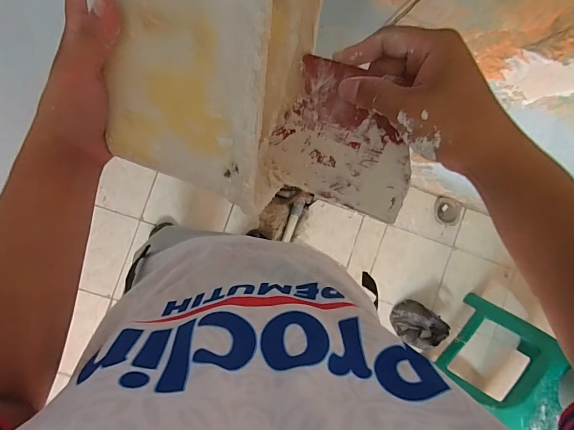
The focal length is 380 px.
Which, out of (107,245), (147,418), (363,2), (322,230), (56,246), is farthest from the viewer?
(322,230)

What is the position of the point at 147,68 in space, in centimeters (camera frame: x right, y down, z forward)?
(-9.7, -10.2, 26.3)

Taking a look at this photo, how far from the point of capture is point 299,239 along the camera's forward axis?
1453mm

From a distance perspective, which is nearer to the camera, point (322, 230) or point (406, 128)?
point (406, 128)

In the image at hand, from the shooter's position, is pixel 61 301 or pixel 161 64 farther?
pixel 61 301

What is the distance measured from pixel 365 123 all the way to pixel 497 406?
1.220 metres

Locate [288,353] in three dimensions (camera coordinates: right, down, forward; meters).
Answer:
(0.001, 0.098, 0.268)

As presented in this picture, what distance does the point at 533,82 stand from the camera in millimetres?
622

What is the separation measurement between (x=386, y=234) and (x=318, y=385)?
52.62 inches

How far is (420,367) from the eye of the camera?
282 mm

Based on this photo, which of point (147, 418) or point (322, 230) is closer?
point (147, 418)

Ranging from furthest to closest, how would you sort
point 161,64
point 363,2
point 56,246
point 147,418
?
1. point 363,2
2. point 56,246
3. point 161,64
4. point 147,418

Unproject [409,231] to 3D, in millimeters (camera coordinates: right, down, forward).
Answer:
(502, 69, 1562)

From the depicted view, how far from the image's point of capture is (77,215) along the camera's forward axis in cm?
31.6

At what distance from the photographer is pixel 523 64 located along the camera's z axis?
57.8 cm

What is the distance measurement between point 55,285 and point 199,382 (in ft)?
0.550

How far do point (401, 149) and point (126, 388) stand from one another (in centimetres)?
24.7

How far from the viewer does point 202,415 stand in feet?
0.672

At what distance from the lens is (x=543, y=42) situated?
0.519 m

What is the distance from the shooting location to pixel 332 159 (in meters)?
0.315

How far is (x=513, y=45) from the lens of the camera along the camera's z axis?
549 mm

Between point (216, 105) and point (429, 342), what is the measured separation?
4.749 feet

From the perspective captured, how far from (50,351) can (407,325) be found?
4.484 ft
